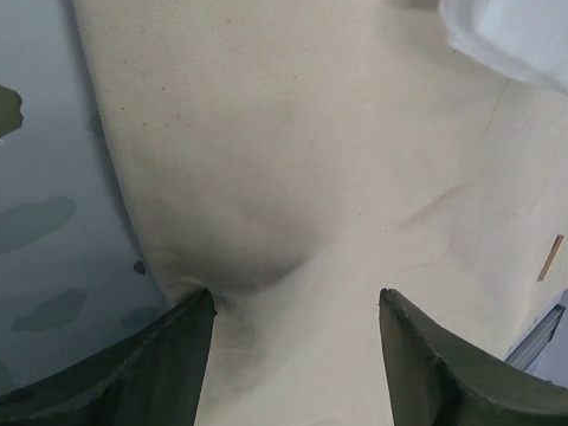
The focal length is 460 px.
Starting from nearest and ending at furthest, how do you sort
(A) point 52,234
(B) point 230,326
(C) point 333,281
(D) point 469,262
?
(A) point 52,234
(B) point 230,326
(C) point 333,281
(D) point 469,262

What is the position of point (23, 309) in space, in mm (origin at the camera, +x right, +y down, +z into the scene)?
(-62, 23, 114)

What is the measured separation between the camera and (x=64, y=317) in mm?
122

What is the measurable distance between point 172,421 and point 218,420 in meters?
0.08

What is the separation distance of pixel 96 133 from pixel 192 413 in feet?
0.25

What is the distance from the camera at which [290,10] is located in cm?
12.9

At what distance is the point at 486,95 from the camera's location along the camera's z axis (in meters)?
0.23

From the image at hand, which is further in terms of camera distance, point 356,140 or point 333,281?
point 333,281

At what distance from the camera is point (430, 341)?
9.7 cm

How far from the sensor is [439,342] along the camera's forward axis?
96 millimetres

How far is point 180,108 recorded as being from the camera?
119 millimetres

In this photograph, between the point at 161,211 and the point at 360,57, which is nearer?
the point at 161,211

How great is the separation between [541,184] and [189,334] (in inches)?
13.53

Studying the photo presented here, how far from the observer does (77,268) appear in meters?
0.12

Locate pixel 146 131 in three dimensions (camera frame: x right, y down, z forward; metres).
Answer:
(-0.033, -0.020, 0.115)

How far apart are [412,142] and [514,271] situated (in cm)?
27.7

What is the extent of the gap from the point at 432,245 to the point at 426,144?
72 millimetres

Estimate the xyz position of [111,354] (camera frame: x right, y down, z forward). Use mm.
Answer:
(-35, 29, 96)

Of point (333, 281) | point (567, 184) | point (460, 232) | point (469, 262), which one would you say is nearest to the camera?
point (333, 281)

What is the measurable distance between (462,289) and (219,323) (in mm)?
226

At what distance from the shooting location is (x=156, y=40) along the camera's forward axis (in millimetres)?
108

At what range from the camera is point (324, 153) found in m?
0.16
